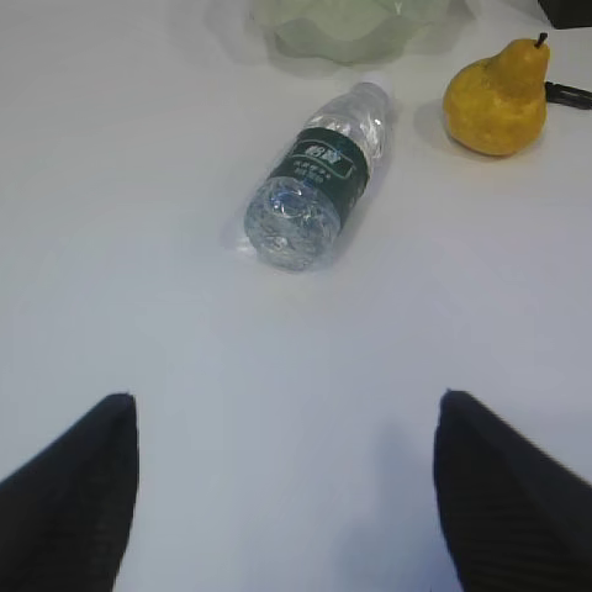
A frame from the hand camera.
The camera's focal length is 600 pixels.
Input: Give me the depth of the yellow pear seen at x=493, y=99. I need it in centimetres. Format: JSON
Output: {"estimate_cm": 43.4}
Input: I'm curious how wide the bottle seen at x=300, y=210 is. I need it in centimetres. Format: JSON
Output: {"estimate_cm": 5.8}
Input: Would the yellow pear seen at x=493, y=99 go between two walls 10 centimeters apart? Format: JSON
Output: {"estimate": true}
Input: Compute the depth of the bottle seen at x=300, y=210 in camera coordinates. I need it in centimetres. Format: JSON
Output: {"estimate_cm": 38.3}
